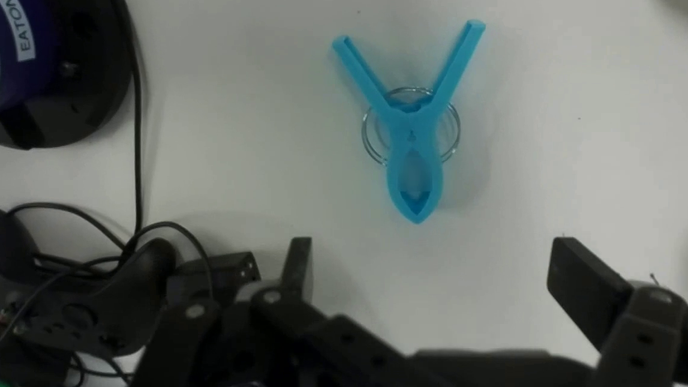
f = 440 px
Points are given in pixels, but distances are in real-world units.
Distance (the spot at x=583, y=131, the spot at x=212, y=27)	9 in
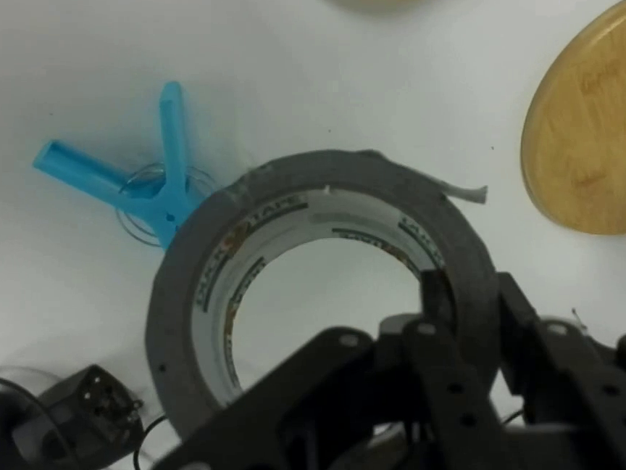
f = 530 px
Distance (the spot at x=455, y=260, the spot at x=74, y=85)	9 in
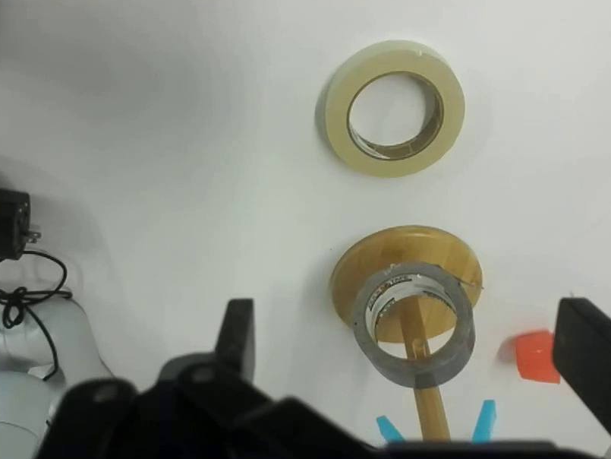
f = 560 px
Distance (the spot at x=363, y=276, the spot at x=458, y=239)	4 in
